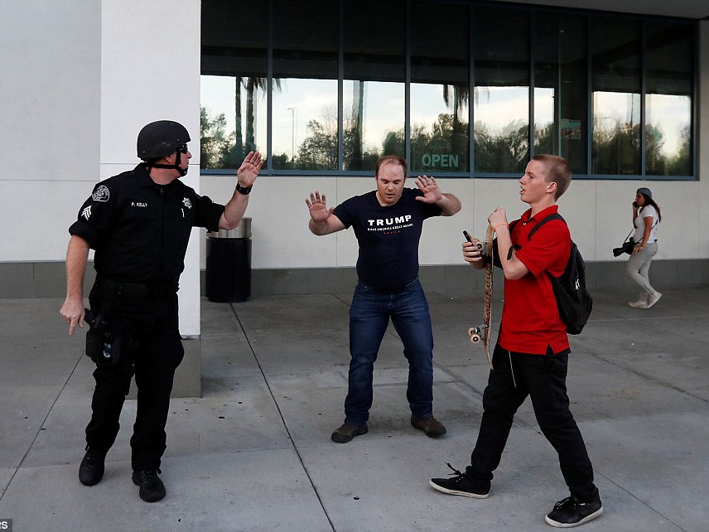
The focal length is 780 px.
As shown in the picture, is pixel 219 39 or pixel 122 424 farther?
pixel 219 39

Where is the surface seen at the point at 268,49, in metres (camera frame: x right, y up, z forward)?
(-1.28, 3.24, 11.62)

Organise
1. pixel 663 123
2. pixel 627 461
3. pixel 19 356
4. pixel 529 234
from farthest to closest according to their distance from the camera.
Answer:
pixel 663 123 > pixel 19 356 > pixel 627 461 > pixel 529 234

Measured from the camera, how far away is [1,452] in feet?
15.5

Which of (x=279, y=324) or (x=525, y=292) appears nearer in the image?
(x=525, y=292)

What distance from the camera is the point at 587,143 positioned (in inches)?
518

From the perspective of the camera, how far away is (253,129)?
1177 cm

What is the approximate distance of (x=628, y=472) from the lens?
4.52 m

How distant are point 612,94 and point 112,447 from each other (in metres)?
11.1

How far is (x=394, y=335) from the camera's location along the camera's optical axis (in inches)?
343

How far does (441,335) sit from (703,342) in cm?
279

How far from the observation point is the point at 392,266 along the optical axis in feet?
16.4

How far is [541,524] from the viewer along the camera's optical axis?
3840mm

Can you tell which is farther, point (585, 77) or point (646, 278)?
point (585, 77)

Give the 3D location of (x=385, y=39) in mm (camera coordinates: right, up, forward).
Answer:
(485, 3540, 12156)

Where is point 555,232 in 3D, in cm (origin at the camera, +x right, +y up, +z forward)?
(97, 16, 375)

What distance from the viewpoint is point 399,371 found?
7.00m

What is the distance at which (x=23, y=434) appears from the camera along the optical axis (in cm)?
507

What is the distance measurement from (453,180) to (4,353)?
735 cm

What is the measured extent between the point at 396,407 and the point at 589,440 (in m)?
1.43

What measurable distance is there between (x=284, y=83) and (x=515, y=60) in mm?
3880

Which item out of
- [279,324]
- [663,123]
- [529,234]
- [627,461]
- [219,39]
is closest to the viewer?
[529,234]

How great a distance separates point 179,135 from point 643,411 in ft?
12.8
